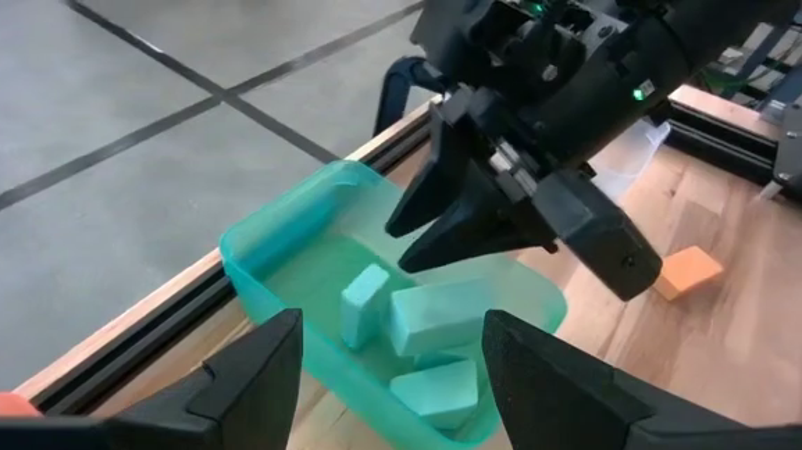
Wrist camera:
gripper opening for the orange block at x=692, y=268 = 3 centimeters.
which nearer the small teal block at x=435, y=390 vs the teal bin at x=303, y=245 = The small teal block.
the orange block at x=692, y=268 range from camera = 37 centimeters.
